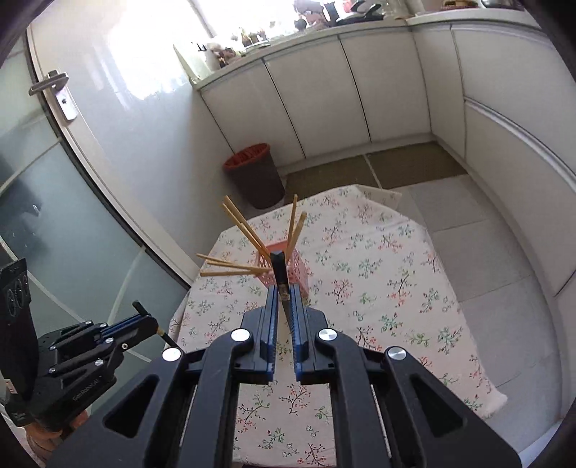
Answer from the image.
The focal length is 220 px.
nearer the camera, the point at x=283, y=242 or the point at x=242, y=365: point at x=242, y=365
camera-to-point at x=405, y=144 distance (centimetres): 111.5
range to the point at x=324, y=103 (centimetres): 100.6
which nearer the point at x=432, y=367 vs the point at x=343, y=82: point at x=432, y=367
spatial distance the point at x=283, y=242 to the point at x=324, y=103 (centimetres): 94.6
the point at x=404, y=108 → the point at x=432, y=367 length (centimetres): 123.3
